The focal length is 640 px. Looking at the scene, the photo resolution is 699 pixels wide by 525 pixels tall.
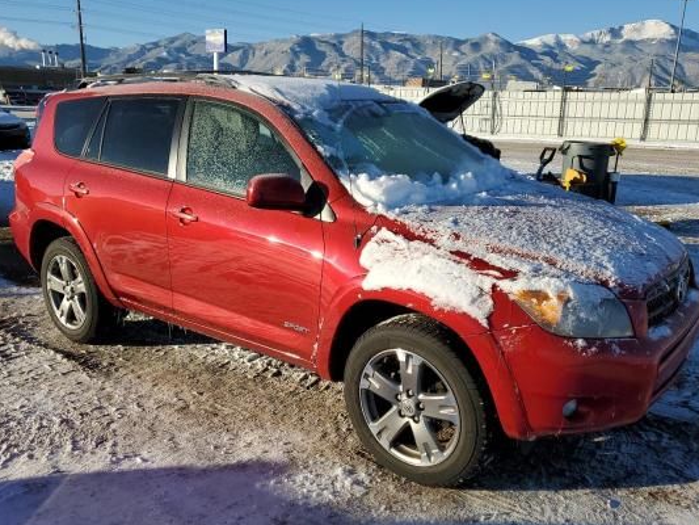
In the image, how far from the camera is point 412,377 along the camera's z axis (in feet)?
9.37

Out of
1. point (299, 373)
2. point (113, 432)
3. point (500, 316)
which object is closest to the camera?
point (500, 316)

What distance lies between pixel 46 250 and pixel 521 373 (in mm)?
3631

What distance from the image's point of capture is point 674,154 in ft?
67.7

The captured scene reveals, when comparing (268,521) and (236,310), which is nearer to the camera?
(268,521)

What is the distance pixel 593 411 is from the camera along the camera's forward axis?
103 inches

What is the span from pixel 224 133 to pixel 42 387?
72.9 inches

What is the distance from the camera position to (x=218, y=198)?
3.51 metres

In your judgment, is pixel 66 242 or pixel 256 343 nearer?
pixel 256 343

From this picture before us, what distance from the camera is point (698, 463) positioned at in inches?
121

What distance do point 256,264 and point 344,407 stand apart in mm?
992

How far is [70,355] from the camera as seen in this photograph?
4317mm

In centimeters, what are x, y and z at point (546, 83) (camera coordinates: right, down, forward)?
(1142, -1039, 3728)

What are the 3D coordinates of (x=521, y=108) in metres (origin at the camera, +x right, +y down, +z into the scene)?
(8.14, -7.30, 30.44)

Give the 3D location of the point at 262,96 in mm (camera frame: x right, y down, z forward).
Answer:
(-477, -915, 3551)

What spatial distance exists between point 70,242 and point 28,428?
4.94 ft

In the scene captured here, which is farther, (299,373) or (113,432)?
(299,373)

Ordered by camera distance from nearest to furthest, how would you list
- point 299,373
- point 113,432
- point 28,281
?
1. point 113,432
2. point 299,373
3. point 28,281

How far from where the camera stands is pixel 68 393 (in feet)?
12.3

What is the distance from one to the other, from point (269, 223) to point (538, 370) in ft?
4.90

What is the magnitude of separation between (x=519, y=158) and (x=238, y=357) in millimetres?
15275

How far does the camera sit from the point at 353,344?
3.19 metres

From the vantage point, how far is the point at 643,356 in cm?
260
